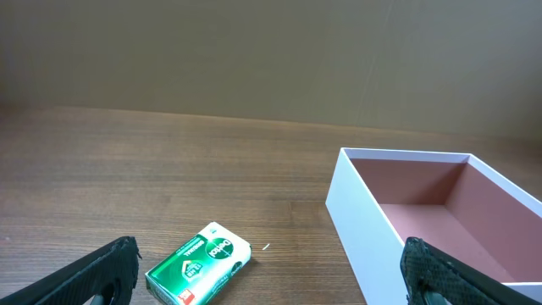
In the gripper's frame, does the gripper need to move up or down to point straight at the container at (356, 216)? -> Move the gripper down.
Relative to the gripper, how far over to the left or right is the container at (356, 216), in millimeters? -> Just about 92 millimeters right.
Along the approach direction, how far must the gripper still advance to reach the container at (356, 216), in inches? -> Around 6.5 inches forward.
